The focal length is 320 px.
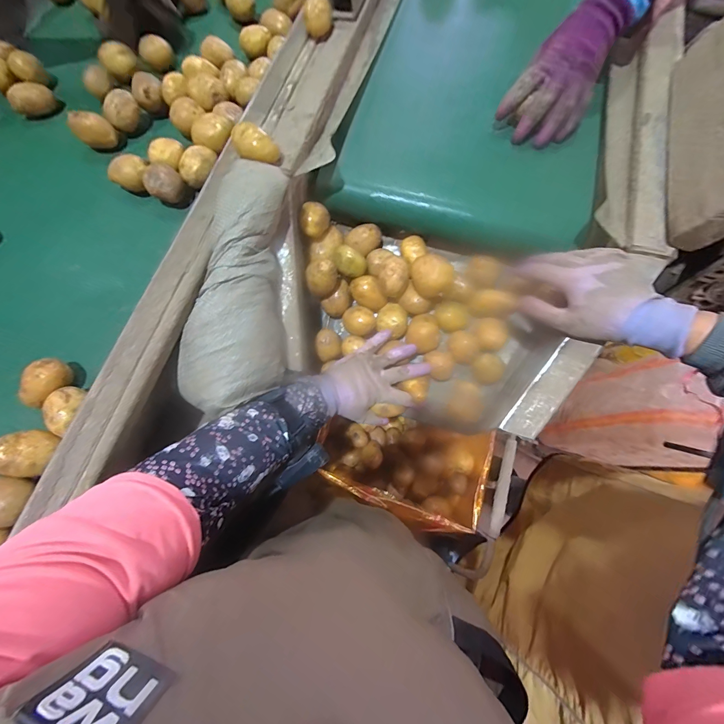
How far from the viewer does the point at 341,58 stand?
1.528ft

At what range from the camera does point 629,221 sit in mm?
373

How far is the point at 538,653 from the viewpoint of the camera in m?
0.414

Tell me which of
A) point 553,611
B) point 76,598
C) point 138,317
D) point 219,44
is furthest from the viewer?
point 219,44

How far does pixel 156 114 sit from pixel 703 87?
714 millimetres

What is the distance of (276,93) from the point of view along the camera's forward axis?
0.444m

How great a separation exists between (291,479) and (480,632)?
26.9cm

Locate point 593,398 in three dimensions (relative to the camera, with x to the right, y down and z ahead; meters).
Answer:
(0.677, 0.108, 0.943)

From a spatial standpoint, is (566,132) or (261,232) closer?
(261,232)

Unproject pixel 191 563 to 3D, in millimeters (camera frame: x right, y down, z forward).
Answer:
(-131, 156, 249)

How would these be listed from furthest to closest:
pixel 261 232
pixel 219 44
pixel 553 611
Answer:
pixel 219 44 → pixel 553 611 → pixel 261 232

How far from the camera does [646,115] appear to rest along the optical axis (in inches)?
16.25

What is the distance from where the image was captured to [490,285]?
18.98 inches

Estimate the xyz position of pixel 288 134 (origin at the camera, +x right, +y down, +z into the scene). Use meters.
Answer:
(-0.097, -0.298, 0.423)

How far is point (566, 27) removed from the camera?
42.2 centimetres

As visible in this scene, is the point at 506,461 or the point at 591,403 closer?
the point at 506,461

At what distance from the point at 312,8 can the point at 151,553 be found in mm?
663

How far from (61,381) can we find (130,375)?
0.097 metres

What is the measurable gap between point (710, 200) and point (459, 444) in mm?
469

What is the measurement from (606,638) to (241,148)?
681 mm

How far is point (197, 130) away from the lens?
1.445ft

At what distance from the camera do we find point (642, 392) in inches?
31.09
